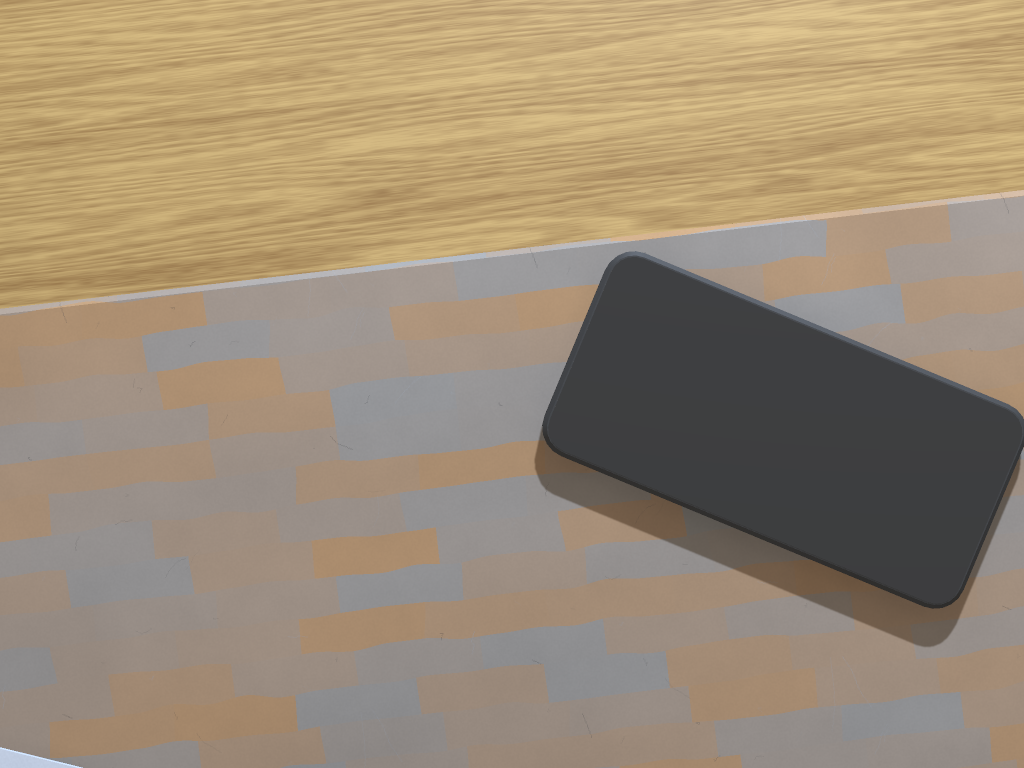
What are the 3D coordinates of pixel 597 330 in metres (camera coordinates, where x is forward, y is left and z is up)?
(0.754, -0.029, 0.018)

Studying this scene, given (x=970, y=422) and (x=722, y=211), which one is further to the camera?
(x=722, y=211)

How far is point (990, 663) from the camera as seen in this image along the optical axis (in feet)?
2.506

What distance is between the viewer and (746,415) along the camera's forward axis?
754 millimetres

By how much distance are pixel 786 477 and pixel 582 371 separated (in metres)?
0.078

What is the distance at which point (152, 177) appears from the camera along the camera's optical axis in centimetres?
157.2

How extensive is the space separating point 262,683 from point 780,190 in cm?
88.6

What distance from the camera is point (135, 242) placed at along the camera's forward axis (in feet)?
5.161

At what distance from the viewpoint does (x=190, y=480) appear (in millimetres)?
763

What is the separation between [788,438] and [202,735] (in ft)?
0.736

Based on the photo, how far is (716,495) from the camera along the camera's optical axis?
755 millimetres

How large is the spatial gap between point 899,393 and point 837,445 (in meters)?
0.027

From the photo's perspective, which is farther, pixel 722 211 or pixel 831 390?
pixel 722 211

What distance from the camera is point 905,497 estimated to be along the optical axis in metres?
0.755

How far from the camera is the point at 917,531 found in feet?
2.477

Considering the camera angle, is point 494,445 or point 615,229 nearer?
point 494,445

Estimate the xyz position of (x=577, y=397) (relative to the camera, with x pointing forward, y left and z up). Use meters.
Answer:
(0.754, -0.022, -0.005)
